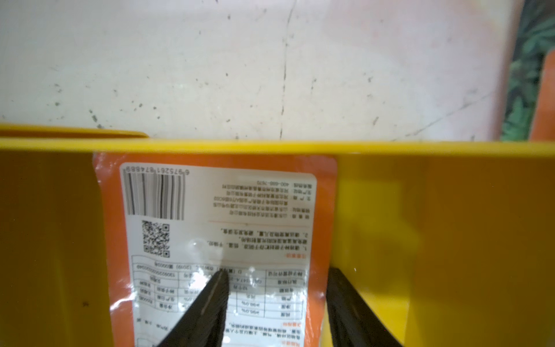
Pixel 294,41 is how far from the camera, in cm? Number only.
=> 8.7
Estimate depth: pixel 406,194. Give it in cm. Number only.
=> 8.8
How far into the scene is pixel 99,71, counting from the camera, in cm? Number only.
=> 10.2
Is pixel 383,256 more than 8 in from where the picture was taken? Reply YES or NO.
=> NO.
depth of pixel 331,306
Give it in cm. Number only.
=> 8.9
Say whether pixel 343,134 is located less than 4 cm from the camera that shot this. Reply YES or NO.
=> NO.
